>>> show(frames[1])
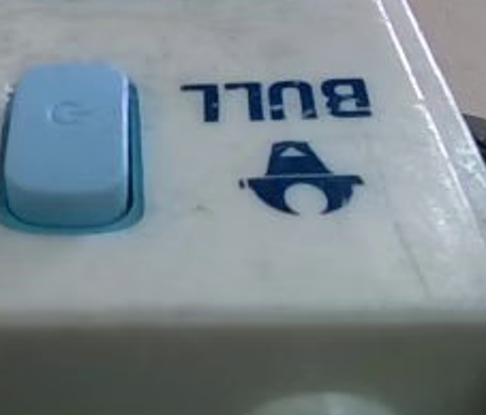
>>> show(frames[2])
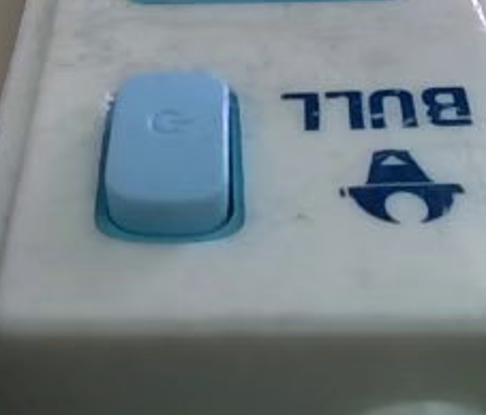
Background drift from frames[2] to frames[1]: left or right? left
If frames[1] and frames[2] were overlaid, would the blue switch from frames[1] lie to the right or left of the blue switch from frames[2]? left
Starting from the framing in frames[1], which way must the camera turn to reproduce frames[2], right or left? left
